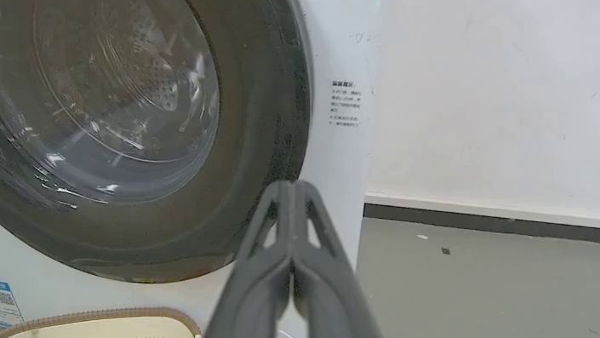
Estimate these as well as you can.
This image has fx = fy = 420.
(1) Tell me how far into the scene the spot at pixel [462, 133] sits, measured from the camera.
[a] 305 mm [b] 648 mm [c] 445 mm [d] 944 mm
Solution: [d]
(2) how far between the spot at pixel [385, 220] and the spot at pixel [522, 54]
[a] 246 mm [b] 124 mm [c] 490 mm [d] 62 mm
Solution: [c]
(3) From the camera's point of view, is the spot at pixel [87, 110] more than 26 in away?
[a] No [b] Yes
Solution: [a]
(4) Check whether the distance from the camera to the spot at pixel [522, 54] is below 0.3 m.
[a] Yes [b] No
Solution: [b]
